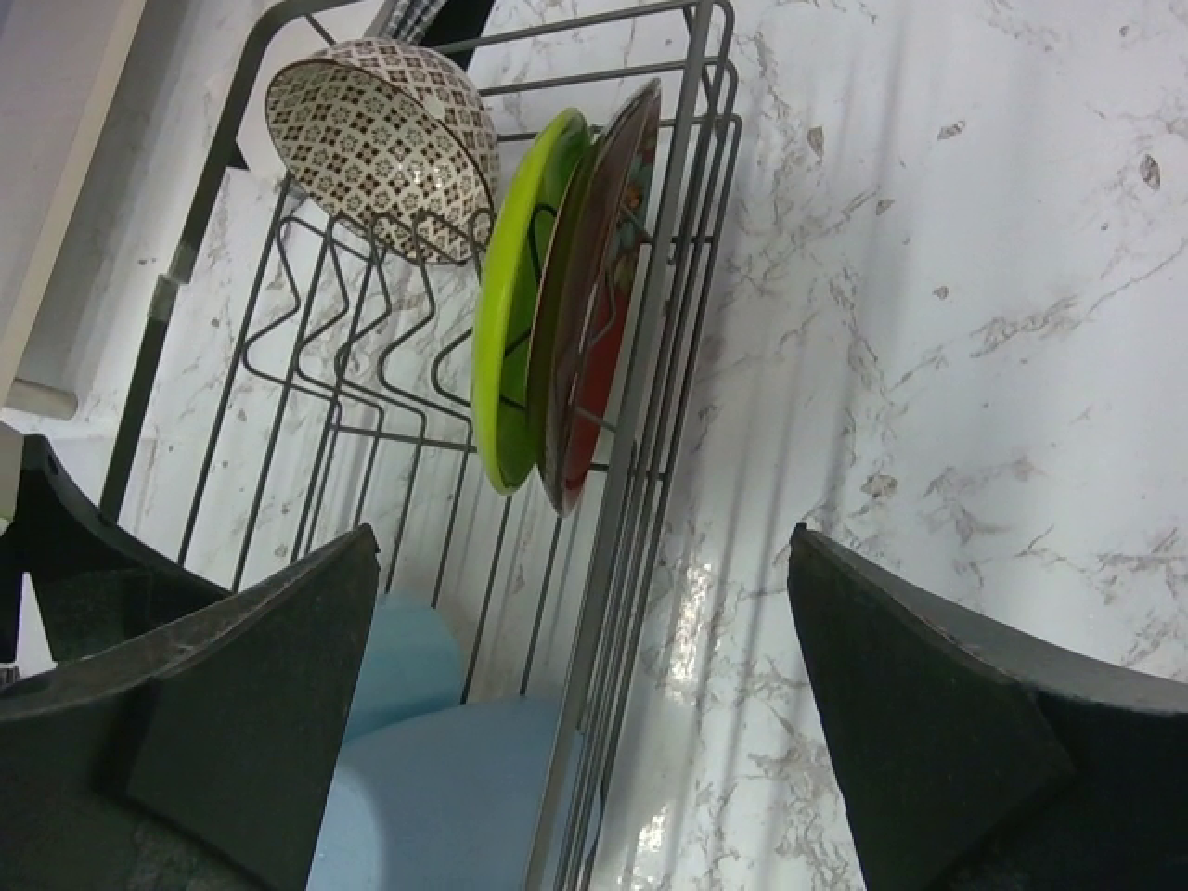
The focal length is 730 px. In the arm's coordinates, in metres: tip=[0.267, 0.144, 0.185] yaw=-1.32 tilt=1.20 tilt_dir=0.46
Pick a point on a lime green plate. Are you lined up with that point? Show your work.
Lime green plate: at (505, 314)
Where the gripper would land if it went straight down: (782, 601)
Error right in the image ≈ -0.045 m
Error up in the image ≈ 0.079 m
Image right, in the arm's axes = (cos(yaw), sin(yaw)) = (cos(-1.32), sin(-1.32)) = (0.248, -0.969)
Image up, in the arm's axes = (-sin(yaw), cos(yaw)) = (0.969, 0.248)
Move = error right × image right + error up × image up = -0.045 × (0.248, -0.969) + 0.079 × (0.969, 0.248) = (0.065, 0.063) m
Target = tip + move = (0.267, 0.144) + (0.065, 0.063) = (0.332, 0.207) m
Distance to move = √(0.065² + 0.063²) = 0.091 m
Lined up (within 0.02 m)? 0.091 ≥ 0.02, so no
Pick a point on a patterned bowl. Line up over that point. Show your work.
Patterned bowl: at (381, 129)
Where the gripper would land if it went straight down: (782, 601)
Error right in the image ≈ -0.174 m
Error up in the image ≈ 0.246 m
Image right, in the arm's axes = (cos(yaw), sin(yaw)) = (cos(-1.32), sin(-1.32)) = (0.248, -0.969)
Image up, in the arm's axes = (-sin(yaw), cos(yaw)) = (0.969, 0.248)
Move = error right × image right + error up × image up = -0.174 × (0.248, -0.969) + 0.246 × (0.969, 0.248) = (0.195, 0.230) m
Target = tip + move = (0.267, 0.144) + (0.195, 0.230) = (0.462, 0.374) m
Distance to move = √(0.195² + 0.230²) = 0.302 m
Lined up to begin with (within 0.02 m)? 0.302 ≥ 0.02, so no
